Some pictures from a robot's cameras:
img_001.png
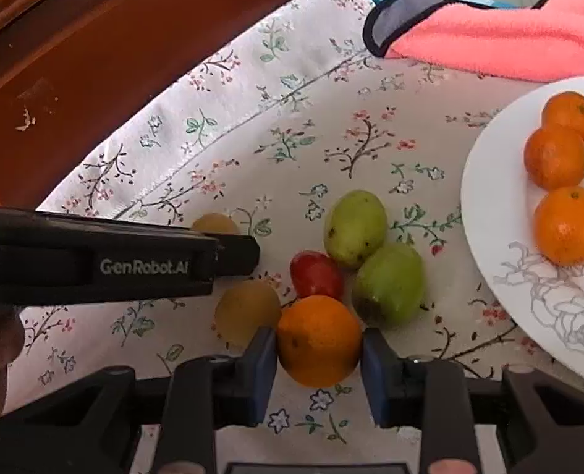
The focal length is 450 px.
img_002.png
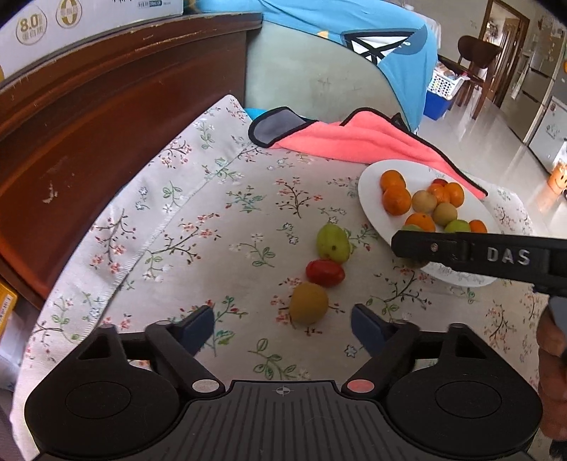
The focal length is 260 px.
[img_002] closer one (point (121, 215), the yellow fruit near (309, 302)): yellow fruit near (309, 302)
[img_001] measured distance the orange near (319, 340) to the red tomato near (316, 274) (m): 0.065
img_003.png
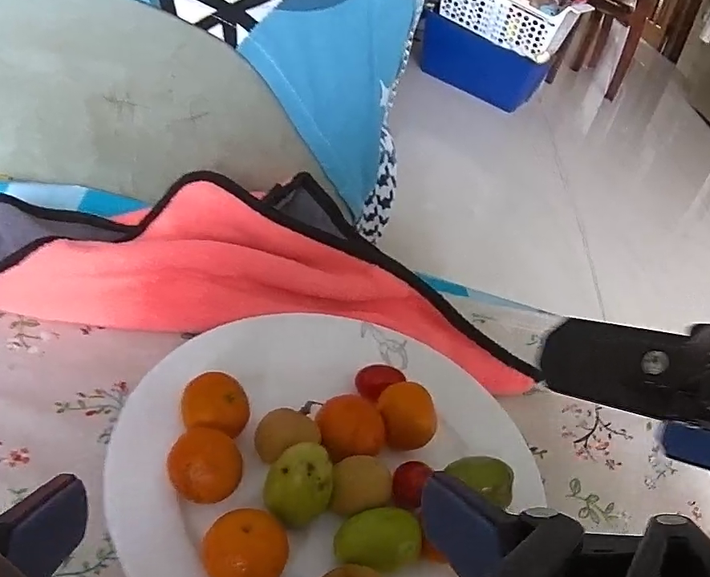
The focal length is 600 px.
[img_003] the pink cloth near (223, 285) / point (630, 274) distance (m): 1.127
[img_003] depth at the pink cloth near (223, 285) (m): 0.324
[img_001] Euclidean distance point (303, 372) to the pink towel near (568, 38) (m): 0.266
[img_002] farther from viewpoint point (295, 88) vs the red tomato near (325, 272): point (295, 88)
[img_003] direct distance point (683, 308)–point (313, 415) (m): 1.184
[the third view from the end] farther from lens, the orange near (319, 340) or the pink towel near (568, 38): pink towel
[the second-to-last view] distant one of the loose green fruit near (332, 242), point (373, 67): point (373, 67)
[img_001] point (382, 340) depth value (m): 0.120
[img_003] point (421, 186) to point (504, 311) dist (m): 0.847
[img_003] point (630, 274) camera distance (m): 1.222
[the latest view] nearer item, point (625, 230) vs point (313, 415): point (313, 415)
